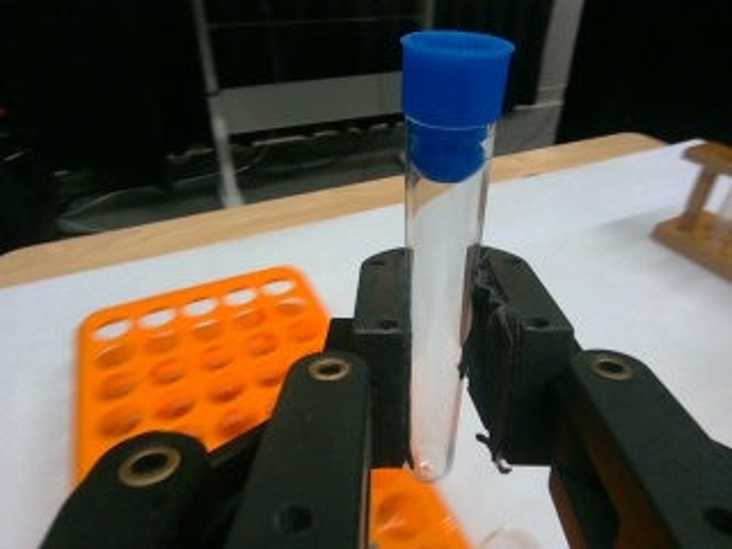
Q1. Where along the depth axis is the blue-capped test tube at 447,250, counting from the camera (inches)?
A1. 3.0 in.

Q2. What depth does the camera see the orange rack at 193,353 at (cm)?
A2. 25.4 cm.

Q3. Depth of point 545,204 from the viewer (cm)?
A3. 48.2 cm.

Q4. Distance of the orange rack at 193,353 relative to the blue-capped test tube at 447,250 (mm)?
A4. 209 mm.

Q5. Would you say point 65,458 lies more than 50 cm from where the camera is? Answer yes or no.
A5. No.

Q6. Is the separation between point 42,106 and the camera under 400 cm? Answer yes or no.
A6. Yes.

